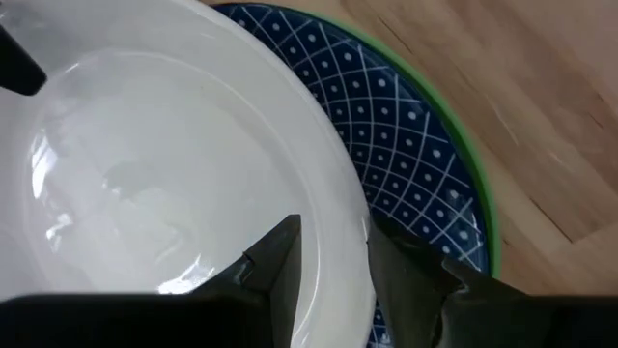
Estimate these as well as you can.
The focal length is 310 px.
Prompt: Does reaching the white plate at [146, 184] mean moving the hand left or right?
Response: left

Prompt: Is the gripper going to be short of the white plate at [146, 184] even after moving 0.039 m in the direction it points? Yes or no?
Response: yes

